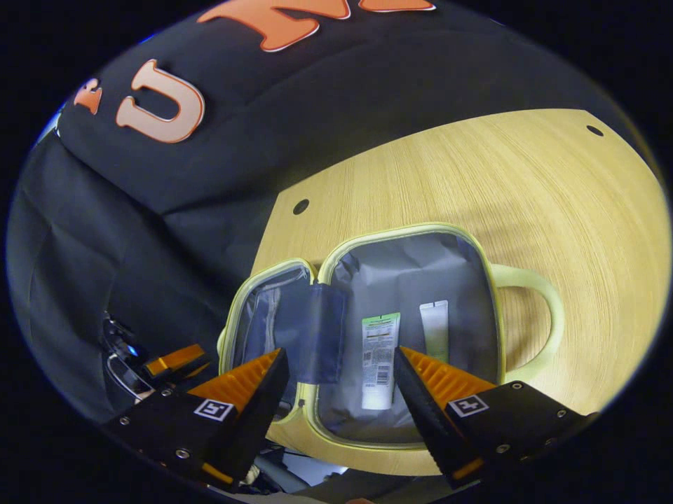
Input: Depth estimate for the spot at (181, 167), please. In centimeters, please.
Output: 50.8 centimeters
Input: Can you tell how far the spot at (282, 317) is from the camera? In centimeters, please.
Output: 37.8 centimeters
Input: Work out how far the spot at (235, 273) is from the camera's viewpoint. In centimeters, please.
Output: 82.4 centimeters
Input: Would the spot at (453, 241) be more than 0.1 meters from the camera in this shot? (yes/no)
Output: yes
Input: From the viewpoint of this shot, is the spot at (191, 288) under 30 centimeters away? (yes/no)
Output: no
